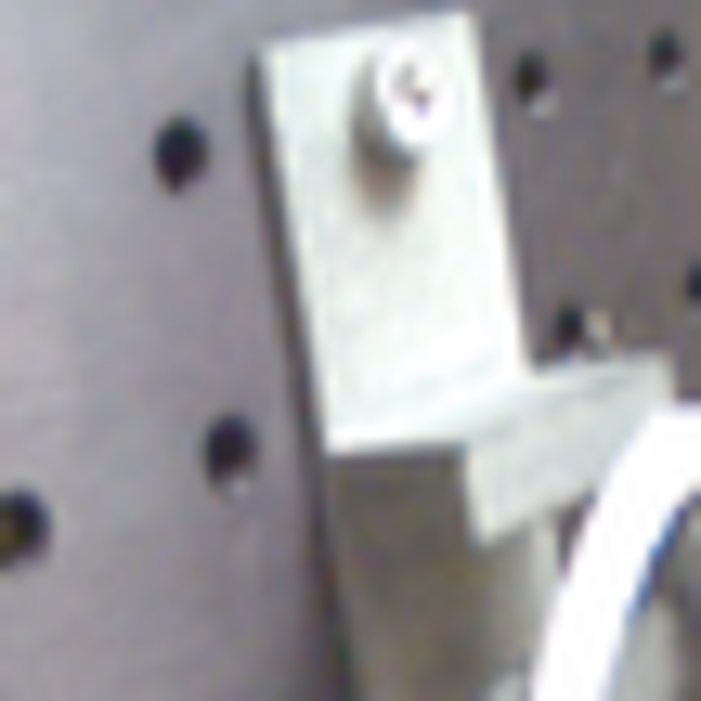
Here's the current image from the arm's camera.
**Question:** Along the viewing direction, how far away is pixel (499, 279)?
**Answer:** ~162 millimetres

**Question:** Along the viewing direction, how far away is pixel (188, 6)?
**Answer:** ~146 millimetres

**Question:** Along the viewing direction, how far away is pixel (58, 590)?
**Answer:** ~135 millimetres

